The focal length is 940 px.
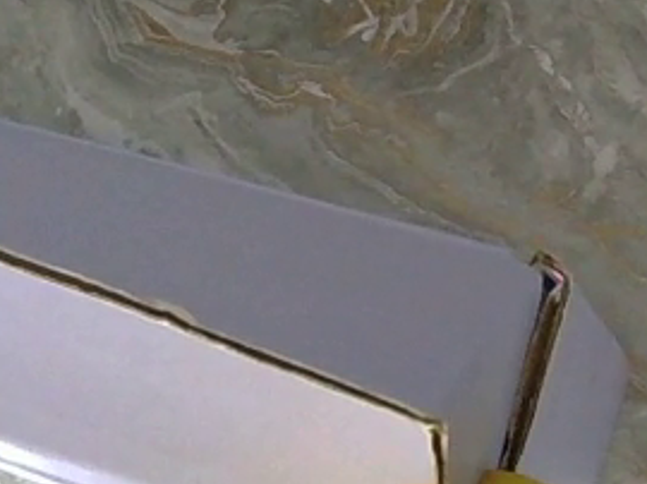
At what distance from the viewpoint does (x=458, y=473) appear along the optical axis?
0.083 m

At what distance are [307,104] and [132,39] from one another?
6.3 centimetres

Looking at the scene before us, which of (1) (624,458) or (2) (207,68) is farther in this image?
(2) (207,68)

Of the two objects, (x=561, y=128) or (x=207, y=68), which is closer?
(x=561, y=128)

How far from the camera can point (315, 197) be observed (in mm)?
266

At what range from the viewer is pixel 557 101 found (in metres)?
0.243

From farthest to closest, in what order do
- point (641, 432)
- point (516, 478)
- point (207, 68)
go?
point (207, 68), point (641, 432), point (516, 478)

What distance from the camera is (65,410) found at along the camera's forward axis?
0.113 metres

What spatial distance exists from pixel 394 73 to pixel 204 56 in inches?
2.36

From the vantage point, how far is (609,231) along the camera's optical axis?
23.5 cm

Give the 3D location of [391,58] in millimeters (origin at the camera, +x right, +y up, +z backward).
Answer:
(19, 52, -262)

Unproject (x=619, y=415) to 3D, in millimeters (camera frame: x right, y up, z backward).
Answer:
(73, -43, -227)

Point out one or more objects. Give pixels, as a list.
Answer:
- box (113, 319)

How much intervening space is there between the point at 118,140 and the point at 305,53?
0.209 feet

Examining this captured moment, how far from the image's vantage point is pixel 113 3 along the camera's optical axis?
0.977 feet

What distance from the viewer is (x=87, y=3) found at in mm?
301

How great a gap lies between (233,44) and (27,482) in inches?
5.54

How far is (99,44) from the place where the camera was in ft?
0.977
